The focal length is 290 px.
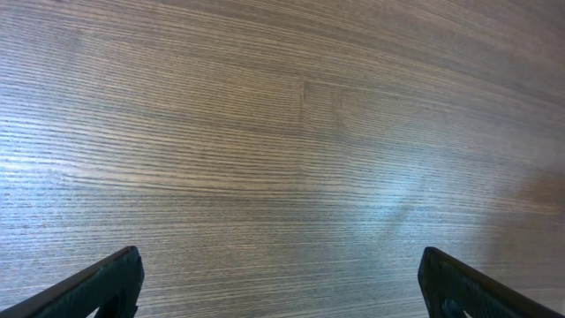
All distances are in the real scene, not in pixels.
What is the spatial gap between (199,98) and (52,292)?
16.4 cm

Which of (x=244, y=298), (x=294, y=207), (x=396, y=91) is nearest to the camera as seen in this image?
(x=244, y=298)

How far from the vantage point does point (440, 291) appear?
83 millimetres

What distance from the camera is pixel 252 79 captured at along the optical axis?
22.7 centimetres

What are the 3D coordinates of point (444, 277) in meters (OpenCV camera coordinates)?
(0.046, 0.034, 0.081)

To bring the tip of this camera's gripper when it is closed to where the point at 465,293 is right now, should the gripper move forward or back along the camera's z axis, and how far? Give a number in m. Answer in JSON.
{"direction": "back", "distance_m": 0.023}

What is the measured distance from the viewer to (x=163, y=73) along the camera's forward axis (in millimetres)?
203

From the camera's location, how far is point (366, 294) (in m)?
0.233

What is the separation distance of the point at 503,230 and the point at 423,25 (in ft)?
0.783

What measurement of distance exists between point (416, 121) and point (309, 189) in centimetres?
13.9

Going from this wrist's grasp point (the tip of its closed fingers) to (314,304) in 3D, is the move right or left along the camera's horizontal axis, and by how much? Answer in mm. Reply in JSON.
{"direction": "right", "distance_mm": 25}

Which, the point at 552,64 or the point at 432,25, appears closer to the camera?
the point at 432,25

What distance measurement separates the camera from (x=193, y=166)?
20.0cm

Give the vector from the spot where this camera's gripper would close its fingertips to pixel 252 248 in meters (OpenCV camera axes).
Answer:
(-0.020, 0.030, 0.110)

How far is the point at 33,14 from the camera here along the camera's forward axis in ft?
0.589

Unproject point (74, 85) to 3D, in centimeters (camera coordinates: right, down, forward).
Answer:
(-13.3, -4.8, 18.1)

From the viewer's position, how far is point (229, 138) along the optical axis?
212mm

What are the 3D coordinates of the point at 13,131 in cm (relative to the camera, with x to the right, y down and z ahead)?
(-15.8, -1.7, 16.6)

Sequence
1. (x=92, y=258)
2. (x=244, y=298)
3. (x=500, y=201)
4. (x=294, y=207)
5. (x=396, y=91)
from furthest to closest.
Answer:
(x=500, y=201) → (x=396, y=91) → (x=294, y=207) → (x=244, y=298) → (x=92, y=258)

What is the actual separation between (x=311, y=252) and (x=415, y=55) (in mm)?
229

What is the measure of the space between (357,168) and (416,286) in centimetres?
11.8

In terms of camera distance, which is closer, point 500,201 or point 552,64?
point 500,201

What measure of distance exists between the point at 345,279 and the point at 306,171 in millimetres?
92

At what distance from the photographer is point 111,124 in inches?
7.30

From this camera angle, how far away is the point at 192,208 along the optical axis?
0.641 ft

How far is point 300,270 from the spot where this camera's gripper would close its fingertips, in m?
0.131

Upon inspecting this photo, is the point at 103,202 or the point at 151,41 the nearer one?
the point at 103,202
